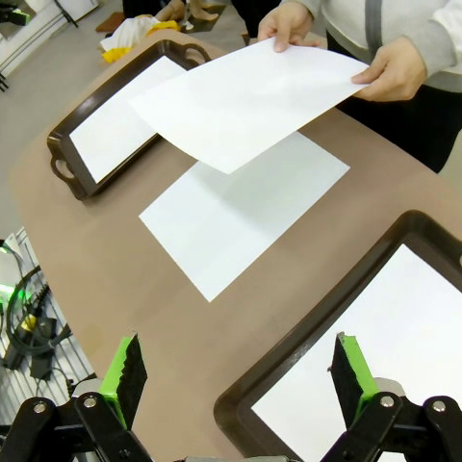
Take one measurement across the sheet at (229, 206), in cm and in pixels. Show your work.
Physical size ~ 29.2 cm
Edge pixels: (173, 259), (304, 137)
Apparent size = sqrt((304 - 173)**2 + (259 - 137)**2) = 179 px
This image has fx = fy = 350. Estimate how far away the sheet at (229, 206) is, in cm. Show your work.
Distance from the camera = focal length * physical size / apparent size = 350 * 29.2 / 179 = 57.1 cm
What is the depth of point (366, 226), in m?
0.470
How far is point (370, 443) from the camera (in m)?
0.070
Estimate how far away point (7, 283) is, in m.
0.743
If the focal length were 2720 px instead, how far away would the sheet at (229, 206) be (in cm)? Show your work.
Distance from the camera = focal length * physical size / apparent size = 2720 * 29.2 / 179 = 443.7 cm
